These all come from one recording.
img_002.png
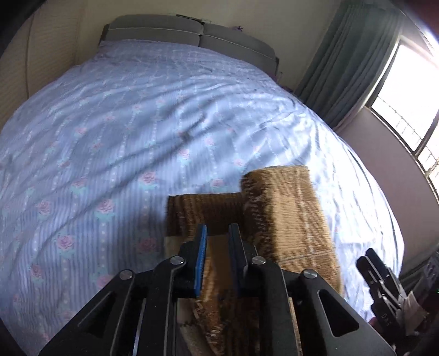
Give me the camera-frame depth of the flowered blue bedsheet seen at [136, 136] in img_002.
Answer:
26.1 cm.
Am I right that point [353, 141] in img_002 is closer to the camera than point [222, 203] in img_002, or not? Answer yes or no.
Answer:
No.
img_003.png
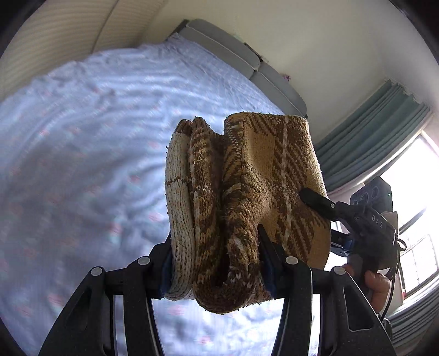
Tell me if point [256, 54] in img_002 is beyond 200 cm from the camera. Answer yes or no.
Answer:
No.
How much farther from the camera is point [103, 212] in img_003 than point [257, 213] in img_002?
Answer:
5.2 cm.
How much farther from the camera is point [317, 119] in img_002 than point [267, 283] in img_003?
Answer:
91.3 cm.
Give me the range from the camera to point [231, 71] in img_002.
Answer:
92.8 cm.
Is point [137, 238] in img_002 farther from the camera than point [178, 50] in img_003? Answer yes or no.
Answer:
No.
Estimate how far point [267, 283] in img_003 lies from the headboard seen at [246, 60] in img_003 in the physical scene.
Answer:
194.9 cm.
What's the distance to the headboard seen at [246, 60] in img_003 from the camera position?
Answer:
141.1 cm.
